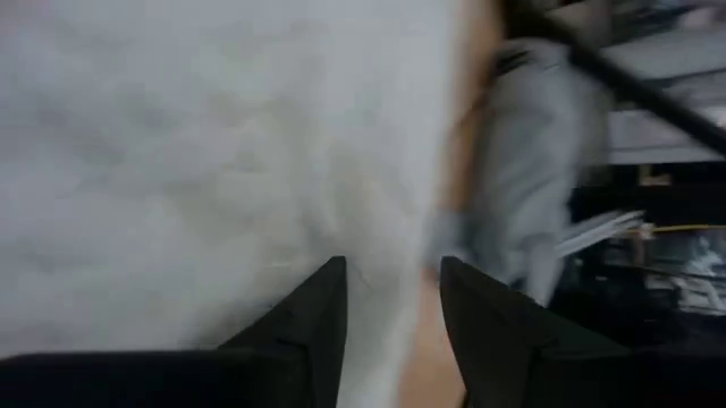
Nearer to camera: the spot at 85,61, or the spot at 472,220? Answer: spot at 85,61
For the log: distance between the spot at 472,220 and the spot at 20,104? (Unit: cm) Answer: 26.7
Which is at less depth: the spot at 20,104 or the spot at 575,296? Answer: spot at 20,104
